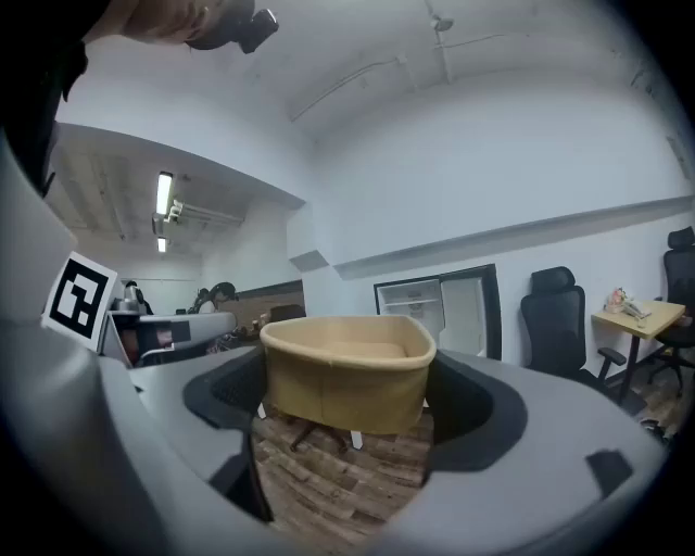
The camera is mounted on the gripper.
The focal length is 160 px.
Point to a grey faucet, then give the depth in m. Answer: I don't see any grey faucet in this image.
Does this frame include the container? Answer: Yes.
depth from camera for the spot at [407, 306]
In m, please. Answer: From the lens, the spot at [407, 306] is about 1.07 metres away.
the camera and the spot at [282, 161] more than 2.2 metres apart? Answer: No.
